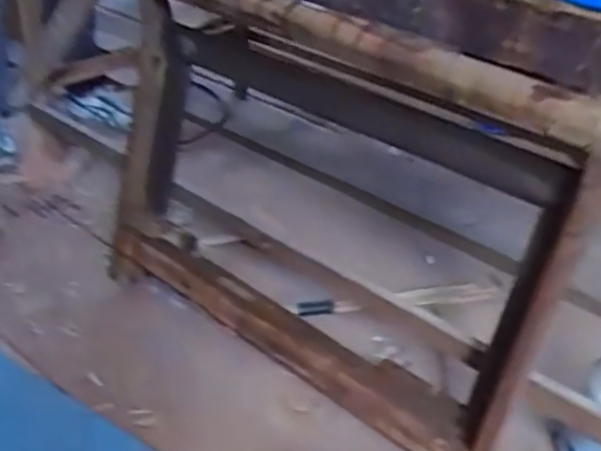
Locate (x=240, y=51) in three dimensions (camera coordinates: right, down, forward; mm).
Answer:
(-102, -300, 1163)

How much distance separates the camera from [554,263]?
0.824 m

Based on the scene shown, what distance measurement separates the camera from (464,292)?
4.761 feet

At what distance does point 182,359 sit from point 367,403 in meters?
0.396

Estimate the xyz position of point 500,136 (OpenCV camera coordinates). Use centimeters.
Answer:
(25.4, -11.3, 82.0)

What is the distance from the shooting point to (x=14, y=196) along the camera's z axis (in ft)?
5.667

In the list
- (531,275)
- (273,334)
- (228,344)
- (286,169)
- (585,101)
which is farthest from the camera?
(286,169)

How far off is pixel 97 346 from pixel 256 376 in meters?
0.318

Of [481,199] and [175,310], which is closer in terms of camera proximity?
[175,310]

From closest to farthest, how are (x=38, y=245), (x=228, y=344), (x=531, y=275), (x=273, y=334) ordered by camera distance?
(x=531, y=275) → (x=273, y=334) → (x=228, y=344) → (x=38, y=245)

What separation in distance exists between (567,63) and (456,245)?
0.907 metres

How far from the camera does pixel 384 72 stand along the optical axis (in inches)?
35.29

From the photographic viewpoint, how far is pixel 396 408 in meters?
1.008

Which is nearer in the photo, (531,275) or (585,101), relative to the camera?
(585,101)

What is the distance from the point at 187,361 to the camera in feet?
4.145

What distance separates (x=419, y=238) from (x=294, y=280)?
1.345ft

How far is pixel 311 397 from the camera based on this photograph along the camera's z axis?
1.225 metres

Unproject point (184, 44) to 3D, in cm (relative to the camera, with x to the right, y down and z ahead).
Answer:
(-22.0, -34.7, 130.3)

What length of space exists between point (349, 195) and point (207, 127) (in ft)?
1.831

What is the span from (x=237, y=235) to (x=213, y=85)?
830mm

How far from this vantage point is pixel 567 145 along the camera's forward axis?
75.6 centimetres

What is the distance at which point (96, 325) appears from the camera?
1.349m

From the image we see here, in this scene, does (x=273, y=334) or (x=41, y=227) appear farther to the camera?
(x=41, y=227)
